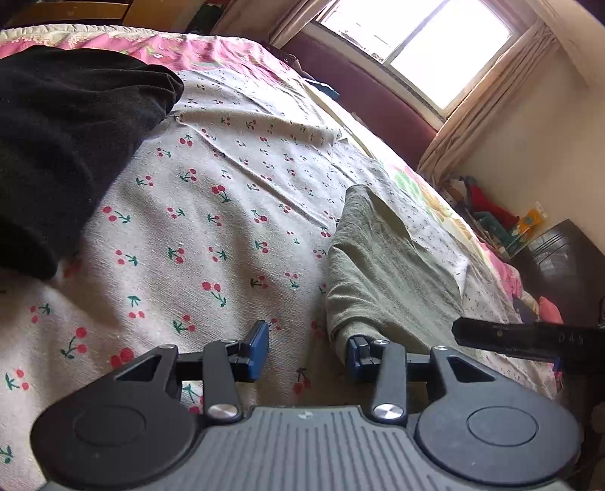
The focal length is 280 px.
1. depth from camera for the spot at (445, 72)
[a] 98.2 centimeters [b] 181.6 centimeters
[b]
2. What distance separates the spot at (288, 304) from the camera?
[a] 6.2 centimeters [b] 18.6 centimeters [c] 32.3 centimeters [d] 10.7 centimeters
[b]
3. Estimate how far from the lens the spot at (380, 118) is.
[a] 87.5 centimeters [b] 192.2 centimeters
[b]
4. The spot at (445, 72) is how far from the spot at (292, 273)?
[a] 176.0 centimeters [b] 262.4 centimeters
[b]
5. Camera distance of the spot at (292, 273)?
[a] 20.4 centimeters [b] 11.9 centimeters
[a]
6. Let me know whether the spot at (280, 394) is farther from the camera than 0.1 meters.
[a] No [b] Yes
[b]
